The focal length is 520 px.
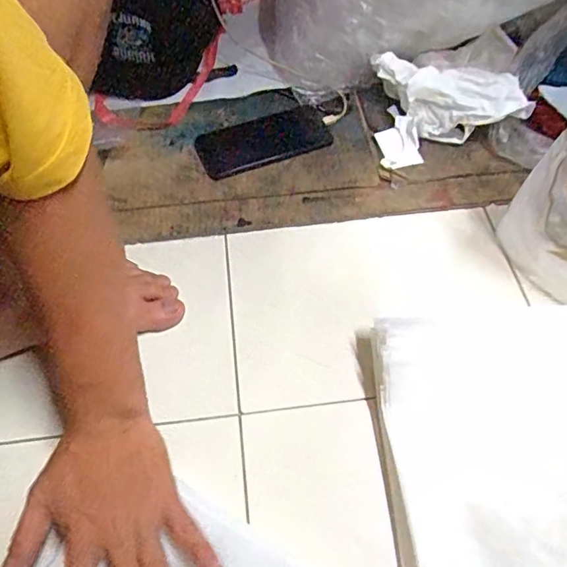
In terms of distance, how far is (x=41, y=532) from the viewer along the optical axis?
363mm

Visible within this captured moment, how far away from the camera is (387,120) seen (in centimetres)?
68.6

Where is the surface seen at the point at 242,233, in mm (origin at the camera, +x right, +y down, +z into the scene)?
(-46, -57, 584)

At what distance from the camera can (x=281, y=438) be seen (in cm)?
45.1

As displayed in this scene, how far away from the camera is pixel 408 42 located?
64.7 centimetres

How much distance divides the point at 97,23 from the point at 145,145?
25.9cm

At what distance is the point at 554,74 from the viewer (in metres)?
0.645

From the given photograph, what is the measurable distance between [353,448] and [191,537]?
15.1cm

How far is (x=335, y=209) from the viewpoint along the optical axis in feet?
1.973

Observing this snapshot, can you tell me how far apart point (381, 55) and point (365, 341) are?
369 millimetres

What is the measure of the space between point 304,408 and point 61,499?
8.16 inches

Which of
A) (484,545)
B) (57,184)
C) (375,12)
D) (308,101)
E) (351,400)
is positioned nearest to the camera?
(57,184)

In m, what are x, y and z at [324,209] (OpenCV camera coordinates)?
(0.047, -0.086, 0.603)

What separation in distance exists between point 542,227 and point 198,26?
517 mm

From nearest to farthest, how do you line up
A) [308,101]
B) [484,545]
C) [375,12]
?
[484,545] → [375,12] → [308,101]

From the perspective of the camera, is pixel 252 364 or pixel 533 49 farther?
pixel 533 49

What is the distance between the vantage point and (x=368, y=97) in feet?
2.246

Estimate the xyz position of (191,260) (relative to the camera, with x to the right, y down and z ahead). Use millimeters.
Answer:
(-100, -25, 563)

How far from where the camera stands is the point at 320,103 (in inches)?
26.92

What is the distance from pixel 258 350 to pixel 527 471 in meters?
0.253

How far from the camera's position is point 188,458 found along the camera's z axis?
43.2 cm

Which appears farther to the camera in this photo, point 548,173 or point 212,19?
point 212,19
